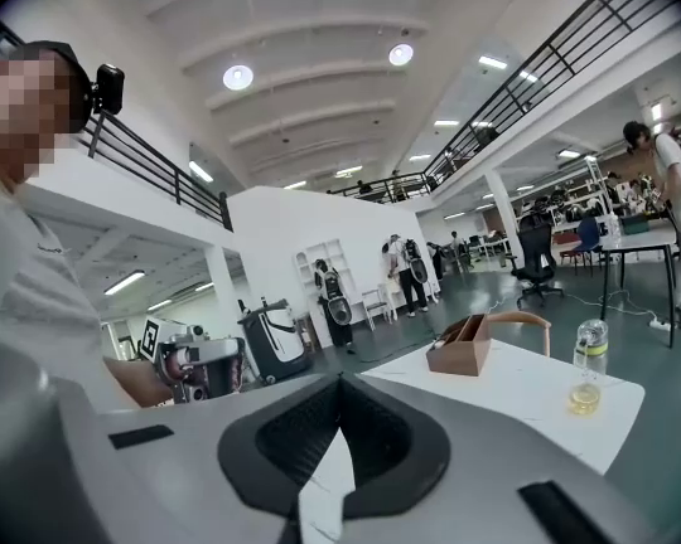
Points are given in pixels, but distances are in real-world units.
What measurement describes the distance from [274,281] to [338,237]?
5.066 ft

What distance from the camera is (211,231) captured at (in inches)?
109.62

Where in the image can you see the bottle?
[587, 365]

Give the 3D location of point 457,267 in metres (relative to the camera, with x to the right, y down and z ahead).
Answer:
(4.202, -0.191, 6.253)

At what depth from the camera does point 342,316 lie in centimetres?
293.5

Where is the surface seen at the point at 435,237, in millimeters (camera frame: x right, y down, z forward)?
(3354, -1249, 6292)

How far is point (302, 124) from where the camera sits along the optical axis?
5.048m

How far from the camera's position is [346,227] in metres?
3.833

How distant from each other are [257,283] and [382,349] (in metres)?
2.648

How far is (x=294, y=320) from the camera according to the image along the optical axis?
3.226 m

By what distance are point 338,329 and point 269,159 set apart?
6245mm

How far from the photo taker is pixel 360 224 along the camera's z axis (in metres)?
3.868

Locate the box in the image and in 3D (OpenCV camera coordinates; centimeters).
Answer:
(460, 350), at (32.5, 21.0, 43.8)

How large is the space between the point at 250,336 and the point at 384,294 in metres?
2.470

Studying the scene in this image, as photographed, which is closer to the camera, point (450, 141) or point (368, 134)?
point (450, 141)

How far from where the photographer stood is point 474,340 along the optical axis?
42.0 centimetres

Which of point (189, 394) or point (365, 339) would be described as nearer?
point (189, 394)

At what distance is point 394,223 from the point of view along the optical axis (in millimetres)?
3949

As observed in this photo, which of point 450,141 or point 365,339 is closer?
point 365,339
